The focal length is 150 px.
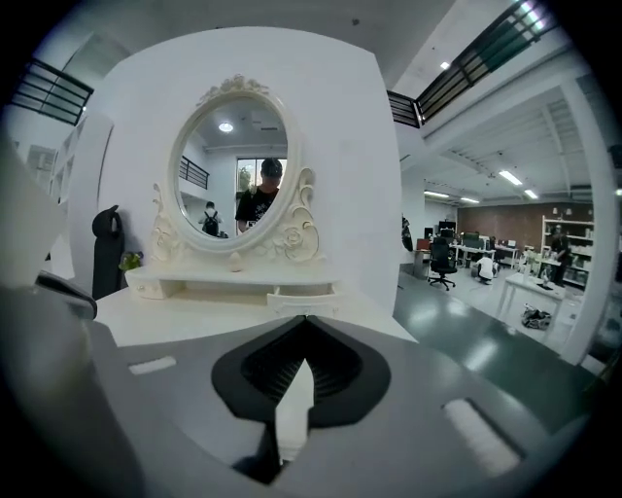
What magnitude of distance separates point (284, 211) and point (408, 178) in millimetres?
4366

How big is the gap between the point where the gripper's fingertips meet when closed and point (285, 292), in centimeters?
28.3

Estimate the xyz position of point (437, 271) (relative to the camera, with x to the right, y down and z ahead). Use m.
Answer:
(2.905, 0.586, 2.712)

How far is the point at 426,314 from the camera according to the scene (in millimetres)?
1669

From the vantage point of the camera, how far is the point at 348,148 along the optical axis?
1.521 ft

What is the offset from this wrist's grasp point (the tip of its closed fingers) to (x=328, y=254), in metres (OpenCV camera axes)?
(0.070, -0.026, 0.384)

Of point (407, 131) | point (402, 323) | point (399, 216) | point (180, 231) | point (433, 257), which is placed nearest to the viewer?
point (180, 231)

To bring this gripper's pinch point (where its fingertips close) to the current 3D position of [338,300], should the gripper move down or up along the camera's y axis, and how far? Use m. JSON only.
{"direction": "down", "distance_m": 0.067}

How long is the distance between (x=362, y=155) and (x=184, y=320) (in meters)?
0.76

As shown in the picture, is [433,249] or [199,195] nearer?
[199,195]

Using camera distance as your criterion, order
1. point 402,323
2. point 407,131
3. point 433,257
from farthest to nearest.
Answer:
point 433,257
point 407,131
point 402,323

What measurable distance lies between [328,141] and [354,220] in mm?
294

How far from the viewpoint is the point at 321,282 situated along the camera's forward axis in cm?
35.8

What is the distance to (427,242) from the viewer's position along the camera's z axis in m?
3.33

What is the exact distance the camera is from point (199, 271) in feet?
1.36

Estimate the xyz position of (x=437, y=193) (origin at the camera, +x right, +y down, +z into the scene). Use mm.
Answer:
(3808, -1588, 3442)

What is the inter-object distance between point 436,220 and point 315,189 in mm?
5047

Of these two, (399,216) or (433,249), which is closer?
(399,216)

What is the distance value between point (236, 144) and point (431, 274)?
448.5 cm

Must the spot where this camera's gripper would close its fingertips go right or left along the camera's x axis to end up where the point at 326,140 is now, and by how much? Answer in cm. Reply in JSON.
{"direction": "right", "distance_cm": 6.2}

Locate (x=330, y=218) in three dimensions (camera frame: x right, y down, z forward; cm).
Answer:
(6.8, -9.2, 48.0)

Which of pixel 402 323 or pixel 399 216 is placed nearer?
pixel 399 216

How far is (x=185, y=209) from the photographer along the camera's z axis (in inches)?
17.30

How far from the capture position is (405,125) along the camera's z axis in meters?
1.81

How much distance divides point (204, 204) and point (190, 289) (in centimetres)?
31.5

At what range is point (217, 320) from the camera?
0.31m

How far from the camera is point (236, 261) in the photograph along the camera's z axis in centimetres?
40.9
